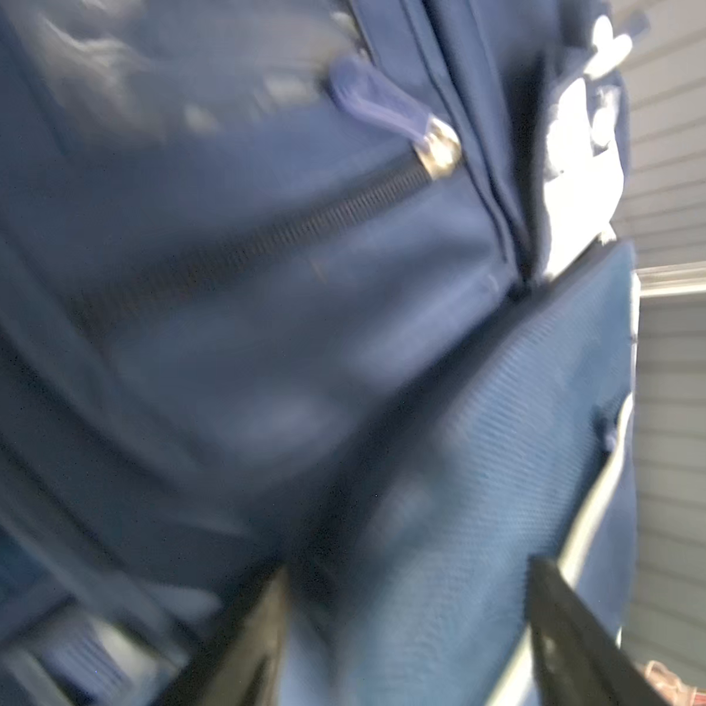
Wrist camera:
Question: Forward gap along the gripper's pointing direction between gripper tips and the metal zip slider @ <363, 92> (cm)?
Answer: about 6.8 cm

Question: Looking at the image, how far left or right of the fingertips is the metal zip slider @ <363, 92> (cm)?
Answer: left: 1.0 cm

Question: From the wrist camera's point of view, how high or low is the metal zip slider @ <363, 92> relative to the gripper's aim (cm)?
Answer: up: 9.9 cm

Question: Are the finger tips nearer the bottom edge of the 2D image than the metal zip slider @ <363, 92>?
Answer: yes

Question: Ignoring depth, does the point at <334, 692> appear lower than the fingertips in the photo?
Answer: yes

